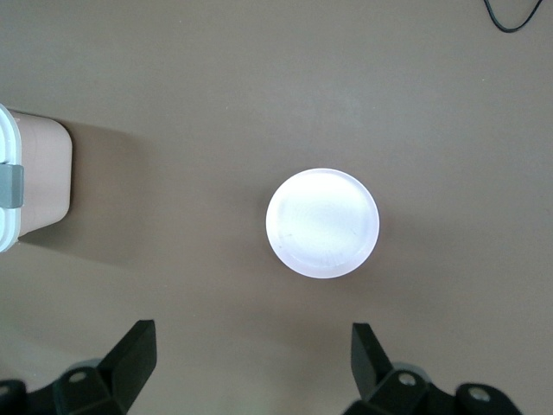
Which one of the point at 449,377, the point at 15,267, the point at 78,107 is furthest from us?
the point at 15,267

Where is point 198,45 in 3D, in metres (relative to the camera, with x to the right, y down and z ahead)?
(-0.134, -0.272, 0.554)

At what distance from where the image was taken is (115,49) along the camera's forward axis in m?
0.58

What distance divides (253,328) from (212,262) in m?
0.14

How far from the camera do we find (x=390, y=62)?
0.51 meters

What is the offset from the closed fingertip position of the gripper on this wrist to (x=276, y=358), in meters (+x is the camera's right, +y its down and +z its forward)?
(0.006, 0.217, 0.454)

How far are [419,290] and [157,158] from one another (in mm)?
507

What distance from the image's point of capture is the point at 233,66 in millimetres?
549

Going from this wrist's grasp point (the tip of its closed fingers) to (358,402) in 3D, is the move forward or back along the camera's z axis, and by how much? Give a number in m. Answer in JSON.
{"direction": "back", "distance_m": 0.074}

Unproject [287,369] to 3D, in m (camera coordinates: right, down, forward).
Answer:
(0.016, 0.298, 0.617)

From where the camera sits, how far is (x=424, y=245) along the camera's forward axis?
541 mm

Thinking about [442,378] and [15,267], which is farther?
[15,267]

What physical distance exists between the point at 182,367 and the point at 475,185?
62.3cm

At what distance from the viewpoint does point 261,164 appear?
1.862ft

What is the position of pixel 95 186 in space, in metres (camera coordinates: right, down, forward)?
(-0.347, -0.043, 0.630)

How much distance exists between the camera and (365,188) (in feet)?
1.74

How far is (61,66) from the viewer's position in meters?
0.60

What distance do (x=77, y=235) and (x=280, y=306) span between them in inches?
16.60

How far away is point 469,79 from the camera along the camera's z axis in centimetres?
49.2

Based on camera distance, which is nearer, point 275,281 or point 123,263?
point 275,281

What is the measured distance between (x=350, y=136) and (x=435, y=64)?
16.0 centimetres

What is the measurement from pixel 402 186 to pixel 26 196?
0.60 metres

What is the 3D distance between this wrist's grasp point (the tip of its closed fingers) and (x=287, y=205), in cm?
40.6

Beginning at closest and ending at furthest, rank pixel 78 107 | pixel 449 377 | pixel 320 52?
pixel 320 52 < pixel 449 377 < pixel 78 107

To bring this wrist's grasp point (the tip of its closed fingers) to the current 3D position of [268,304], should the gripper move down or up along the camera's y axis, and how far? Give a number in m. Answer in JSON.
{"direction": "down", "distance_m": 0.114}

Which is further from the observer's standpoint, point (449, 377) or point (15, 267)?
point (15, 267)

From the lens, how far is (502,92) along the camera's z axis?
0.49m
